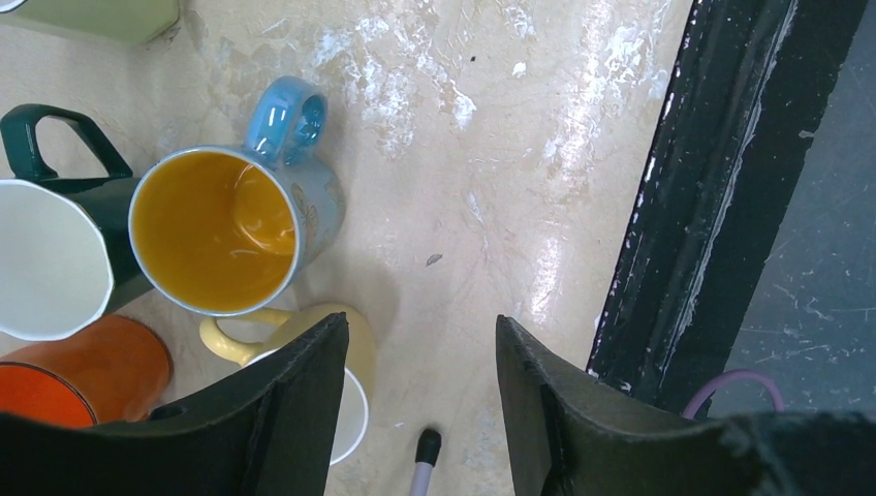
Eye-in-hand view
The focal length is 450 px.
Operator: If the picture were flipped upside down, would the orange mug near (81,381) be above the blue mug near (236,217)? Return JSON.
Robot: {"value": "yes"}
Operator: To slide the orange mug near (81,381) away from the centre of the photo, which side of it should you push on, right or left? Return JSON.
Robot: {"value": "right"}
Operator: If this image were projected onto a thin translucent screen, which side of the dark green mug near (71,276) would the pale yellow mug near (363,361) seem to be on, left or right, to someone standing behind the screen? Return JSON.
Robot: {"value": "left"}
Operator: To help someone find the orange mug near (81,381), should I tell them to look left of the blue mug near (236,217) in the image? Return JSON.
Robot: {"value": "yes"}
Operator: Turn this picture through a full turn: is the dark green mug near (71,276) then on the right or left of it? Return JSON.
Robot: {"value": "left"}
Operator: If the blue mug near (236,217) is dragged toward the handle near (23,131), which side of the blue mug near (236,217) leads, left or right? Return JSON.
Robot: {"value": "left"}
